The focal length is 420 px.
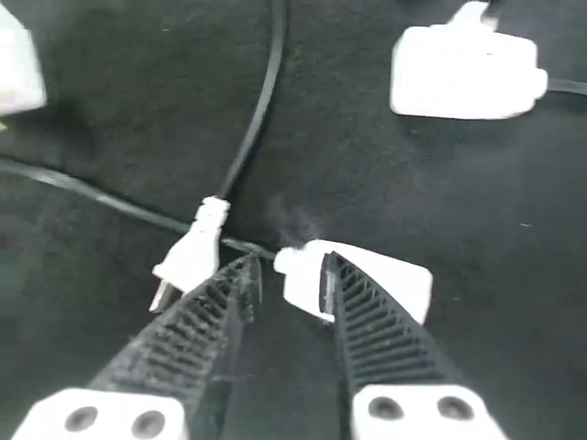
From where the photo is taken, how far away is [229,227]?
0.575ft

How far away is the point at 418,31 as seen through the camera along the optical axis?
0.155m

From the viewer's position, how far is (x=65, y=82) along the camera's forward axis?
0.571ft

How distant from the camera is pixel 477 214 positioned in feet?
0.573

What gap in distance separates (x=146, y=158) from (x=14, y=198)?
2.29 inches

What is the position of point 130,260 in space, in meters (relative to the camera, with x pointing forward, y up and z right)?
(0.176, -0.020, -0.066)

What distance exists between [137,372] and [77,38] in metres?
0.149

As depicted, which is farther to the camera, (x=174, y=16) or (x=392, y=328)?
(x=174, y=16)

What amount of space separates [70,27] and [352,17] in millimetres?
117

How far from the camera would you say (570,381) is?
0.177m

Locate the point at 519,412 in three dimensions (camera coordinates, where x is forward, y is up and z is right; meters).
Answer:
(0.177, -0.084, 0.098)

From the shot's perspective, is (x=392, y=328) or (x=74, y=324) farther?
(x=74, y=324)

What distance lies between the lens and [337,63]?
173 millimetres

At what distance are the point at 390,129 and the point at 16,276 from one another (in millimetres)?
169

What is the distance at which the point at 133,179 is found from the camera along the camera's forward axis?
17.5 cm

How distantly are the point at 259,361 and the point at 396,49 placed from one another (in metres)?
0.142

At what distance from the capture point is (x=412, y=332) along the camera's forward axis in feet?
0.312

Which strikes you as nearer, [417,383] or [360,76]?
[417,383]

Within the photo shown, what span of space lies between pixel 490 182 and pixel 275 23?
11.1 centimetres

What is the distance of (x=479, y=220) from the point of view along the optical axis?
17.5 centimetres

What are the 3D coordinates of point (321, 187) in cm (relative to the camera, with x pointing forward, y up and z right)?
(17.5, 1.1, 1.4)
